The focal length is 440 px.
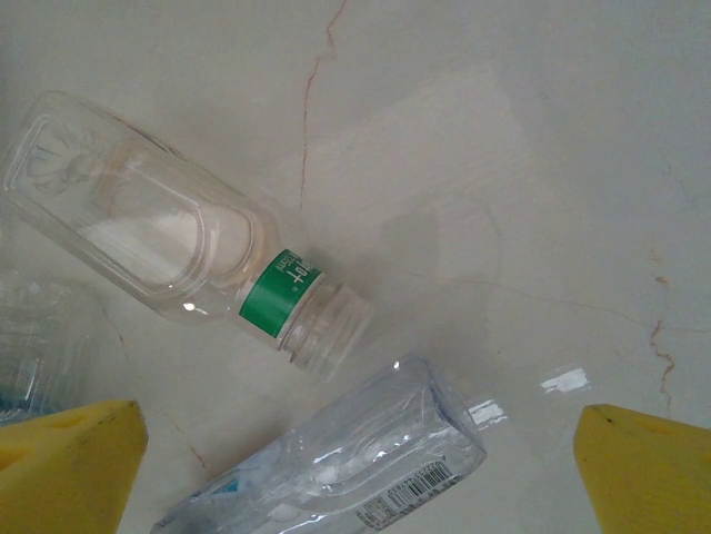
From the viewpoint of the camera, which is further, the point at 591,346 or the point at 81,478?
the point at 591,346

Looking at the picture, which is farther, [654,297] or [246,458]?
[246,458]

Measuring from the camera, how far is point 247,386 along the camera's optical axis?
0.745 feet

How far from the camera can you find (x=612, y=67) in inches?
7.66

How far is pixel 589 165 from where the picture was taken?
0.652 feet

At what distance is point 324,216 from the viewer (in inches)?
8.50

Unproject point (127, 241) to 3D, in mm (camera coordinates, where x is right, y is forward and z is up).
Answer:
(-90, 173, 10)

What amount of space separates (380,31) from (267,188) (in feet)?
0.30

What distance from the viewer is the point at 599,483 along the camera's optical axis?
0.284 ft

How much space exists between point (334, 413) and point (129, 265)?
110 mm

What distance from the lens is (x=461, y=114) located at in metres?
0.20

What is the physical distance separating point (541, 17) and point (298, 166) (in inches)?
5.16

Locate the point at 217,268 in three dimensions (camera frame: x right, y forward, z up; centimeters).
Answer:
(-5.4, 17.3, -0.1)

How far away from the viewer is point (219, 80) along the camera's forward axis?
21.7 centimetres

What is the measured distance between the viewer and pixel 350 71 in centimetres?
20.9

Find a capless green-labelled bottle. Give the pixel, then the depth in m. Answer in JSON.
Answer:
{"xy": [167, 251], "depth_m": 0.171}

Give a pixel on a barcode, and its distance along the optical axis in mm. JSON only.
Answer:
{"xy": [409, 493], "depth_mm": 169}

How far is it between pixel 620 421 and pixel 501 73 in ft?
0.56

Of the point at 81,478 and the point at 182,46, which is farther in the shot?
the point at 182,46
